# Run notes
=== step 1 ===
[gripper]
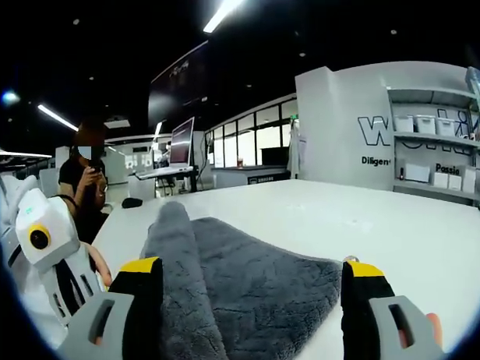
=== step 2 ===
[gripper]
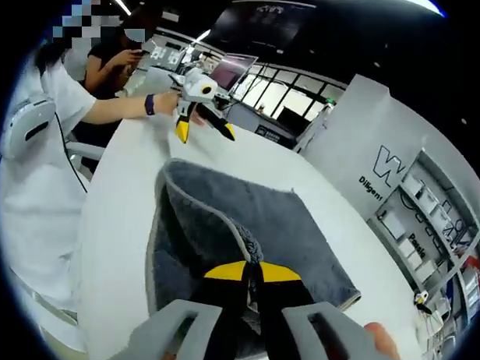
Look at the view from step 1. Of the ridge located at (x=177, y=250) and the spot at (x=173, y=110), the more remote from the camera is the spot at (x=173, y=110).
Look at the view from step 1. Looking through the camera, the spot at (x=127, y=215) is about 47.0 centimeters away.
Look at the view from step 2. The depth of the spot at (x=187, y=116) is 33.5 centimeters.
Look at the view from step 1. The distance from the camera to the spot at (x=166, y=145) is 538.6 centimeters.
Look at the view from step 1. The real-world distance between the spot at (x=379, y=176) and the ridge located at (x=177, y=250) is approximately 267.3 centimeters.
